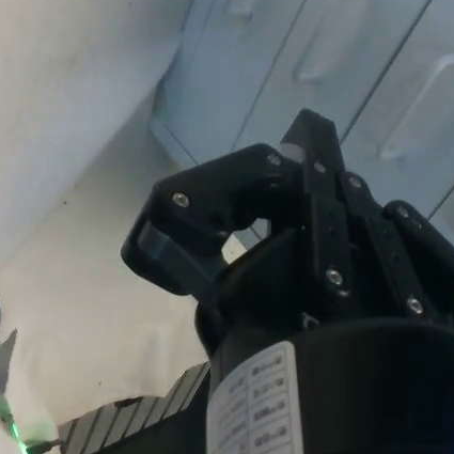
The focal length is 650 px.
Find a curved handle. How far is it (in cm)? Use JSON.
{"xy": [340, 27], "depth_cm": 39.4}
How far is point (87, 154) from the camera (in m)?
0.515
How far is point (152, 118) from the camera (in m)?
0.557
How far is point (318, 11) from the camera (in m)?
0.406
